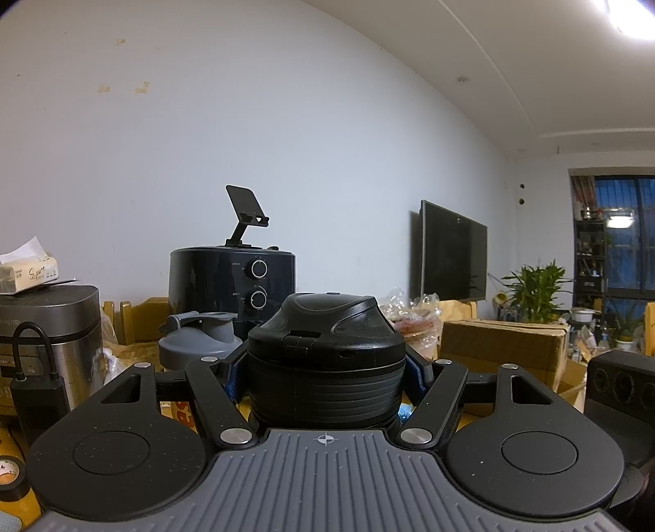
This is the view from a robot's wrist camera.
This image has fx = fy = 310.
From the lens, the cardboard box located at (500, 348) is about 45.2 centimeters away.
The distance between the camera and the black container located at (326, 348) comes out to 9.5 centimeters.
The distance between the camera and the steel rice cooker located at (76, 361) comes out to 31.4 centimeters.
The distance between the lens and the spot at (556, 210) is 249.0 centimeters.
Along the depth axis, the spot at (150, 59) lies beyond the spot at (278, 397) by 61.9 centimeters.
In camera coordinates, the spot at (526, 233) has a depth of 275.9 centimeters.
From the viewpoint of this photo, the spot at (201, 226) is 91.4 centimeters away.
